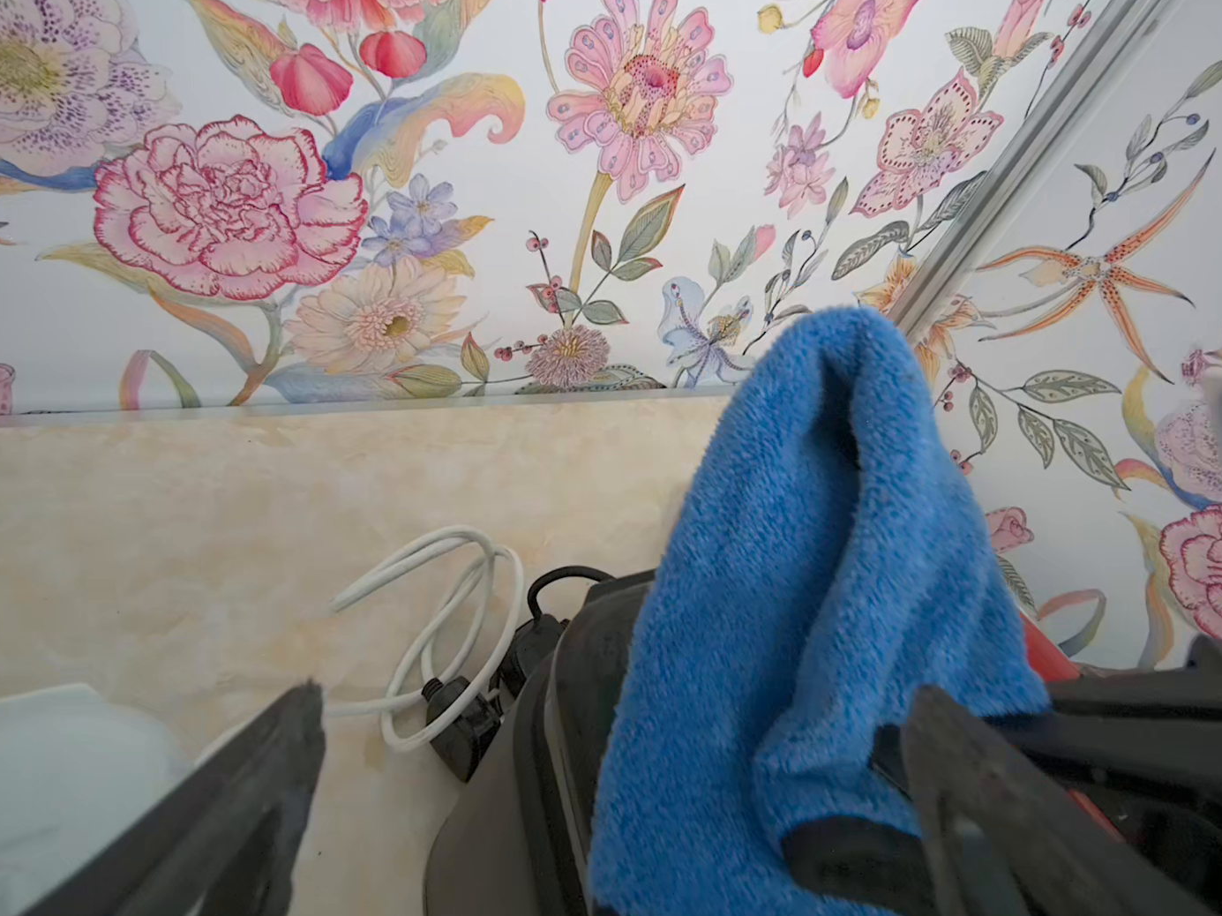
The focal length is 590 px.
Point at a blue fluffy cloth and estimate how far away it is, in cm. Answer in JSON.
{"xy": [828, 595], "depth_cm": 13.1}
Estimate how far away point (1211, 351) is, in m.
0.554
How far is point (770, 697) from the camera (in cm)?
13.1
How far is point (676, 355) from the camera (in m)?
0.682
